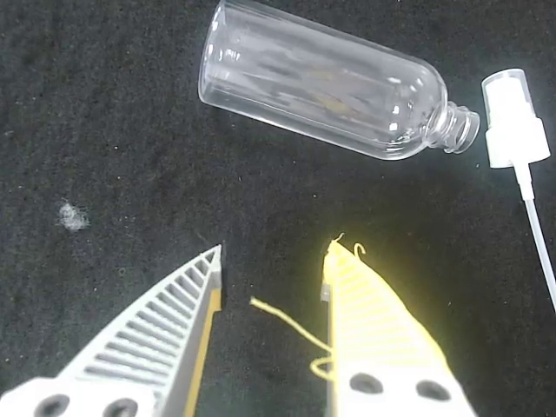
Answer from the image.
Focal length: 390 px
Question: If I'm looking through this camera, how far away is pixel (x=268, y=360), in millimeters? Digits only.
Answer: 170

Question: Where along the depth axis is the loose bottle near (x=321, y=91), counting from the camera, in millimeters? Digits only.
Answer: 155

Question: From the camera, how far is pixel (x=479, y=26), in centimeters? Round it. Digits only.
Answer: 20

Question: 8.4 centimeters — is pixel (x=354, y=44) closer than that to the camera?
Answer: No

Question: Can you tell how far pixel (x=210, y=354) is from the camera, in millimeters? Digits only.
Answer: 168

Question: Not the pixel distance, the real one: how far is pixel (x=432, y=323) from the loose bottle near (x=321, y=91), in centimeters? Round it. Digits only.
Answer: 11

